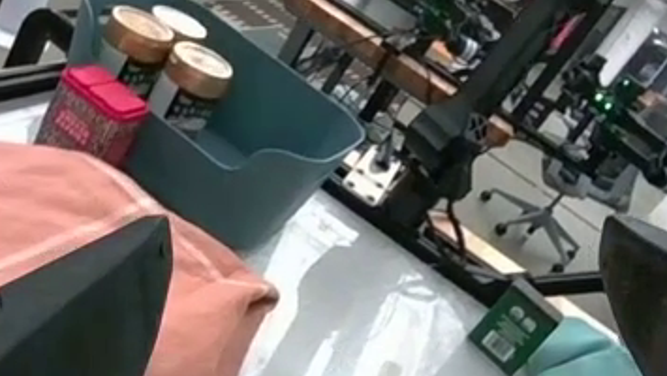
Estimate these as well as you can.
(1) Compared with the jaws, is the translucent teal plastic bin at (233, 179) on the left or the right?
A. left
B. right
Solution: A.
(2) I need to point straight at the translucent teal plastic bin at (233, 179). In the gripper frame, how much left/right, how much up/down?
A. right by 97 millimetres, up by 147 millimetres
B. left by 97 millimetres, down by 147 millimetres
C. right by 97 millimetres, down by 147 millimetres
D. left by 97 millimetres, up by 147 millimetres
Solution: B.
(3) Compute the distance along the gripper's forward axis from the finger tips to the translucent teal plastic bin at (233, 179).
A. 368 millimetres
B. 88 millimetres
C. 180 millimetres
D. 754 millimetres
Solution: A.
